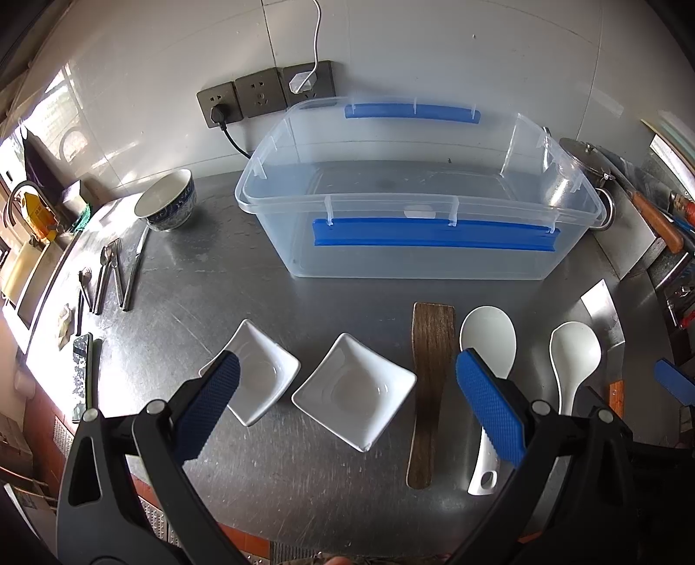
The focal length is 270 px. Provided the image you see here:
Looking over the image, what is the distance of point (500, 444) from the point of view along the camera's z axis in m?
0.07

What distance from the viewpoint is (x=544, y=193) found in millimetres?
323

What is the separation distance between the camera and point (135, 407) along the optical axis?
0.834ft

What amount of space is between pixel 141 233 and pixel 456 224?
622 millimetres

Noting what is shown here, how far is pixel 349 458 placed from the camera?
0.720ft

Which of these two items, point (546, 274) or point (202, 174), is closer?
point (546, 274)

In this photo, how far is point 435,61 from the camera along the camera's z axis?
0.31 metres

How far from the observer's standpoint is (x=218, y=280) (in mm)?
366

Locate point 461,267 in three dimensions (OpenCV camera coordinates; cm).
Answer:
(13.8, -1.7, 30.0)

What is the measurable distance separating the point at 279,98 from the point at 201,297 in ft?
1.24

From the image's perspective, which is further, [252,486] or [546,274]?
[546,274]

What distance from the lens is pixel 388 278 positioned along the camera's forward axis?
0.34 meters

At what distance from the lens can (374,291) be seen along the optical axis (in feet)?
1.08

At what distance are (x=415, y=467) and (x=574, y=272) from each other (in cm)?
37.4

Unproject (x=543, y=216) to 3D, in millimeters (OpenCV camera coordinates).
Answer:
(183, -61, 194)

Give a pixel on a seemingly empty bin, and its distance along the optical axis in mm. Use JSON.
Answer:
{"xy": [417, 217], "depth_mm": 221}

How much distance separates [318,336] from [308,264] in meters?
0.09

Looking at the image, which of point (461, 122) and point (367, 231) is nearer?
point (367, 231)

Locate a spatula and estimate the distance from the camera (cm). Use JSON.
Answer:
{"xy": [428, 383], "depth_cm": 25.3}
